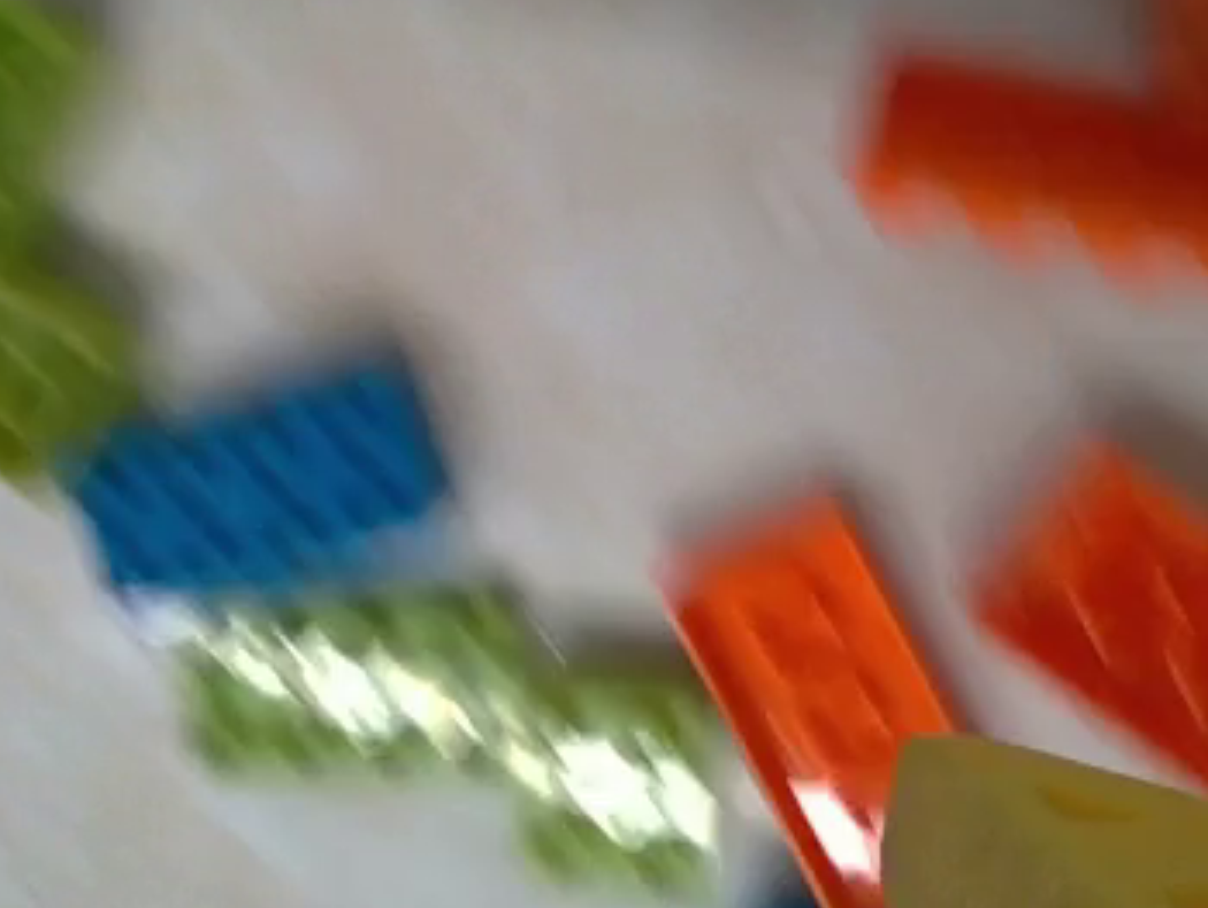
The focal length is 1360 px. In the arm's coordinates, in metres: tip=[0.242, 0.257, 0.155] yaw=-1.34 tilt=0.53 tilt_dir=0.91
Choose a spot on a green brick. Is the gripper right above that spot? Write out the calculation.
Green brick: at (450, 709)
Where the gripper would land: (710, 463)
Gap right in the image ~ -0.043 m
Gap up in the image ~ -0.042 m
Image right, in the arm's axes = (cos(yaw), sin(yaw)) = (cos(-1.34), sin(-1.34)) = (0.229, -0.973)
Image up, in the arm's axes = (-sin(yaw), cos(yaw)) = (0.973, 0.229)
Move = gap right * image right + gap up * image up = -0.043 * (0.229, -0.973) + (-0.042) * (0.973, 0.229) = (-0.051, 0.032) m
Goal = tip + move = (0.242, 0.257) + (-0.051, 0.032) = (0.191, 0.289) m
Length of the move = sqrt((-0.051)**2 + 0.032**2) = 0.060 m
Lined up (within 0.02 m)? 0.060 >= 0.02, so no
